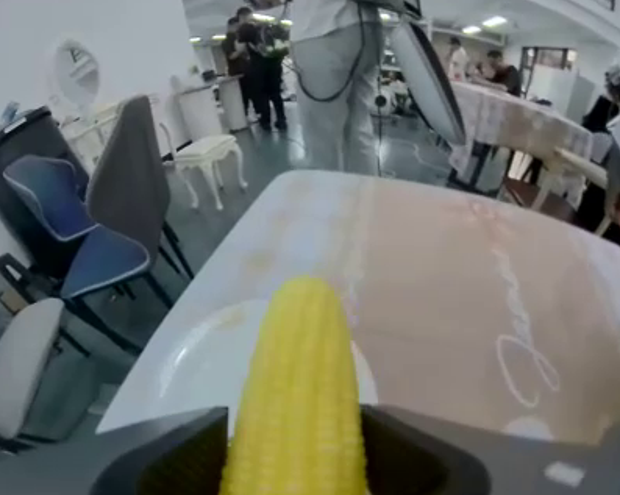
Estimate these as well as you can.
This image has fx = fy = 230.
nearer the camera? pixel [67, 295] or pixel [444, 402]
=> pixel [444, 402]
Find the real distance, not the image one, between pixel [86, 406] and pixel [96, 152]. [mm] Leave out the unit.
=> 1732
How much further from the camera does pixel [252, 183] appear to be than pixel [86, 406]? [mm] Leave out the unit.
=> 1403
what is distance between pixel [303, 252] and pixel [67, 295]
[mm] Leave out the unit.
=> 793
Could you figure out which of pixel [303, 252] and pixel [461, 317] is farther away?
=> pixel [303, 252]
